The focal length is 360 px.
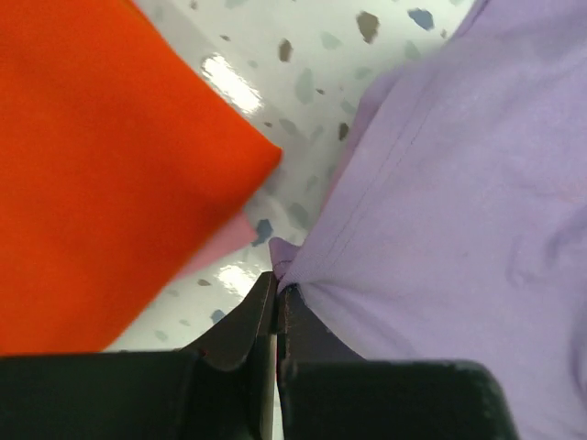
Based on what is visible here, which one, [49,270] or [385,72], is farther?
[385,72]

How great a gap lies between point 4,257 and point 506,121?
321 millimetres

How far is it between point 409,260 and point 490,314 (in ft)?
0.33

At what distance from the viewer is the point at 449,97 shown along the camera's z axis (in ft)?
0.82

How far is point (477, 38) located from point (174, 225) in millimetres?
243

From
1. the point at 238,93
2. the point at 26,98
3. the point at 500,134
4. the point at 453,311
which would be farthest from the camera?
the point at 453,311

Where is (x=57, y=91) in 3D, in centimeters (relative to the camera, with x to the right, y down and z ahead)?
(-10.4, -5.7, 15.2)

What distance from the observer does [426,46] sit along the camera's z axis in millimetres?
246

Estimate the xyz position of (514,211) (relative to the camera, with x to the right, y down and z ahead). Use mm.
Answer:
(174, -9, 287)

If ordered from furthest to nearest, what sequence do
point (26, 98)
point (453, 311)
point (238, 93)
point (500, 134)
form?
point (453, 311) → point (500, 134) → point (238, 93) → point (26, 98)

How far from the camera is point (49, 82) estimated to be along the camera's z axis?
151 mm

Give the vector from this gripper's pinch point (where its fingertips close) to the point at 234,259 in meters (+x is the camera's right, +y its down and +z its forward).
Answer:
(-0.039, 0.002, 0.110)

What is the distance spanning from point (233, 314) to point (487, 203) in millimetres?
250

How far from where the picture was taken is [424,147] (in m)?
0.25

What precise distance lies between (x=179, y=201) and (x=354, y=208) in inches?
4.51

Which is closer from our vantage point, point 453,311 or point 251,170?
point 251,170

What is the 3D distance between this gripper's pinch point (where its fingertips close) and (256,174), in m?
0.07

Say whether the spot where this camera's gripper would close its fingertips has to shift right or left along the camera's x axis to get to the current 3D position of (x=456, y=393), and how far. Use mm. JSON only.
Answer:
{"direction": "right", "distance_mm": 22}

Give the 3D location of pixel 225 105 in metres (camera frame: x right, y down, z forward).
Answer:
(-0.037, -0.058, 0.178)

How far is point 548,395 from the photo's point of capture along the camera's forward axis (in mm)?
324

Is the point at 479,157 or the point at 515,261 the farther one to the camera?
the point at 515,261

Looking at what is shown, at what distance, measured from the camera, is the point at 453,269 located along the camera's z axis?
284 mm

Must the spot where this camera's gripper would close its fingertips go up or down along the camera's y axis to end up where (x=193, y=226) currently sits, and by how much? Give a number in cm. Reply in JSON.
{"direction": "up", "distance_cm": 2.2}

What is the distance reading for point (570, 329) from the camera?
0.32 meters

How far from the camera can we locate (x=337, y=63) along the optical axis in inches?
9.49

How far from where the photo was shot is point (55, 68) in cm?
15.1

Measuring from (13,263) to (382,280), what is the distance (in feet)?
0.71
